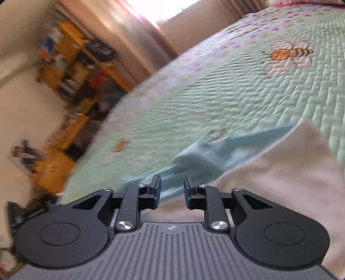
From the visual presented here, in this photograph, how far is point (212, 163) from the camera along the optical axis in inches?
8.21

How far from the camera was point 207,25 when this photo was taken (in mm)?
1599

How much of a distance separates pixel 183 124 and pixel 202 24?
189.1 centimetres

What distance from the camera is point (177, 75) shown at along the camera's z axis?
0.73 metres

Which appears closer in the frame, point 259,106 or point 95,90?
point 259,106

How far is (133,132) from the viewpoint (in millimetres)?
583

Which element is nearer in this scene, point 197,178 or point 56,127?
point 197,178

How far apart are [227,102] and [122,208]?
0.961 feet

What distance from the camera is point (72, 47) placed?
1560 mm

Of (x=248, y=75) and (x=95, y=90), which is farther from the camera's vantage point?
(x=95, y=90)

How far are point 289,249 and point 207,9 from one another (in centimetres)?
219.6

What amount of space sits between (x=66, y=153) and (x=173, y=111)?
146.3cm

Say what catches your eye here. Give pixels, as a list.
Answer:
- garment [215, 155]

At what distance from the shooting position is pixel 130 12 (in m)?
1.51

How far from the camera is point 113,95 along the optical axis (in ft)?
6.62

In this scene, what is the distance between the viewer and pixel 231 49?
518mm

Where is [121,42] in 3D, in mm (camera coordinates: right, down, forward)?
(-656, -1245, 1740)

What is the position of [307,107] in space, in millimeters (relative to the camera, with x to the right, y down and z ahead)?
(186, -43, 161)
